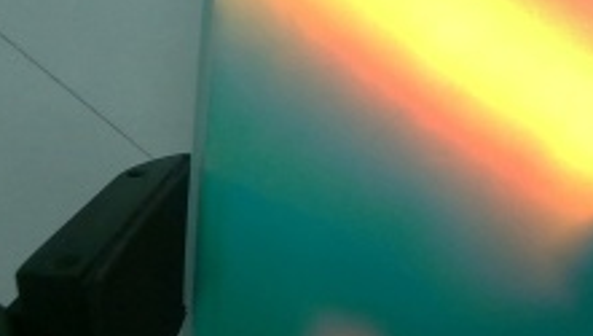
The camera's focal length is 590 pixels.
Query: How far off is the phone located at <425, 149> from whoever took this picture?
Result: 80 millimeters
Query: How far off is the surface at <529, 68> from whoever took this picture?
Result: 80 millimeters
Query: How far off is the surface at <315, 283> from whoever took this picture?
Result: 80 millimeters
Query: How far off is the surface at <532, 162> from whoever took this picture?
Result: 79 millimeters
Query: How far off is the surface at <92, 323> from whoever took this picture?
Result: 64 millimeters
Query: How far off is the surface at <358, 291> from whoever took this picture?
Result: 79 millimeters
